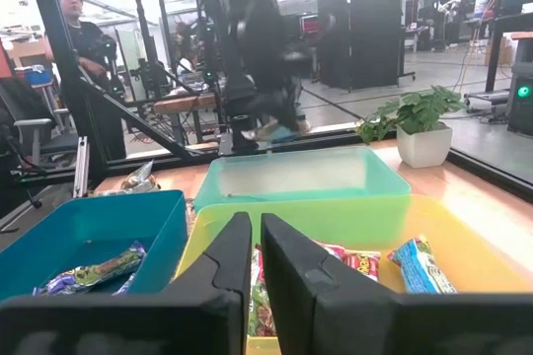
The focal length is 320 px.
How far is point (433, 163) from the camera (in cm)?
55.0
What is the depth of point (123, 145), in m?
0.81
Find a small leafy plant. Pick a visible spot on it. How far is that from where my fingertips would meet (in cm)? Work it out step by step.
Where the fingertips would meet: pixel (261, 232), depth ≈ 10.9 cm
Small leafy plant: pixel (411, 112), depth ≈ 52.5 cm
Forward = object depth - fingertip depth = 52.5 - 10.9 = 41.6 cm
Right of the fingertips ≈ 28.8 cm
Down from the fingertips ≈ -12.7 cm
Distance = √(forward² + right² + down²) = √(41.6² + 28.8² + (-12.7)²) = 52.2 cm
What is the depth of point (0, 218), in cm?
249.5
